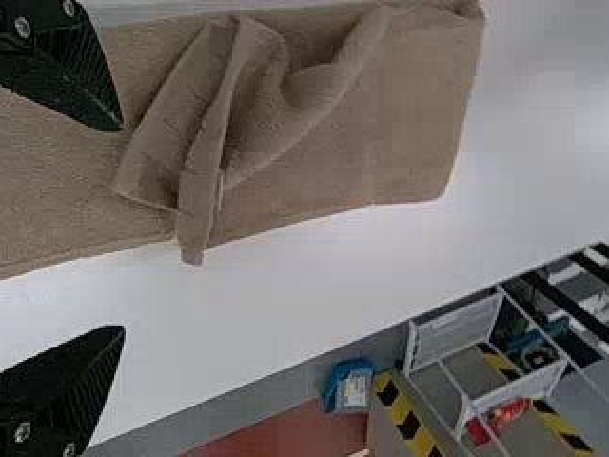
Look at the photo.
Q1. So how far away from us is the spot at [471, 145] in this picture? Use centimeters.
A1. 43.5 cm

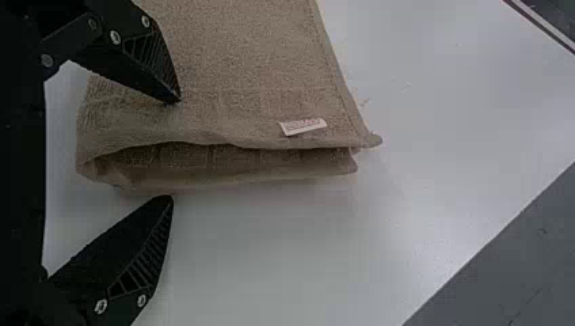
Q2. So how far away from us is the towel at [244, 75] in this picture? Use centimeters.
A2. 22.1 cm

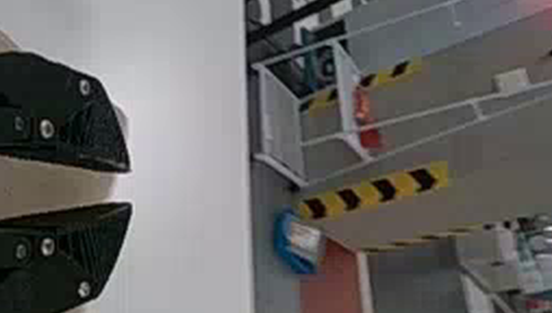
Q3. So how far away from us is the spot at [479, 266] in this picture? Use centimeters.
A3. 710.1 cm

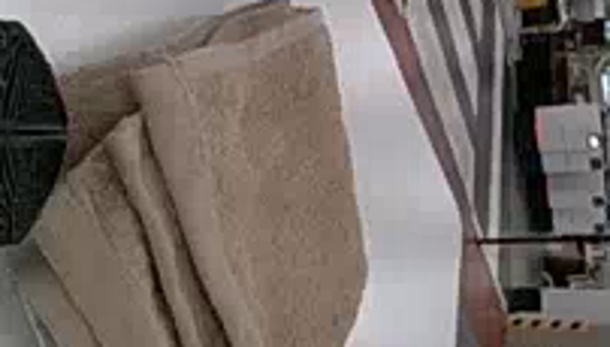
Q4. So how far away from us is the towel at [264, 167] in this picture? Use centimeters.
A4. 28.0 cm

